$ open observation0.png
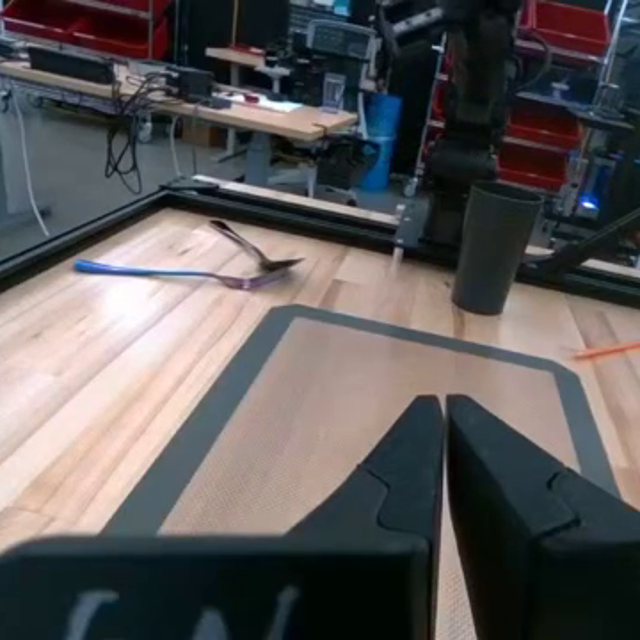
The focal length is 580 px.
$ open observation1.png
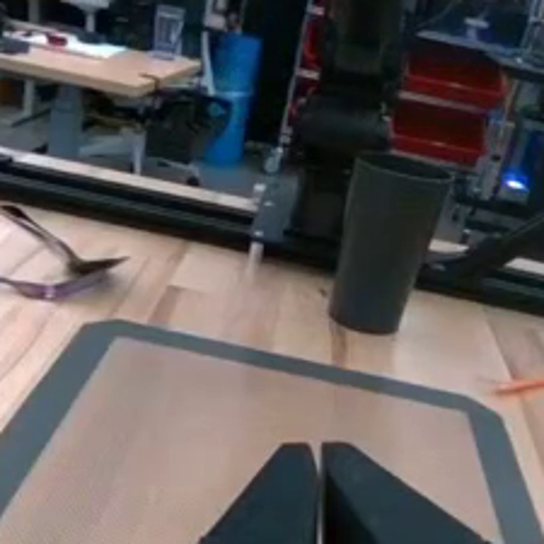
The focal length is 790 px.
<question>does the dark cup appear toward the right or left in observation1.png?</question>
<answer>right</answer>
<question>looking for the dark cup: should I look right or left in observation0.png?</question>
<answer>right</answer>
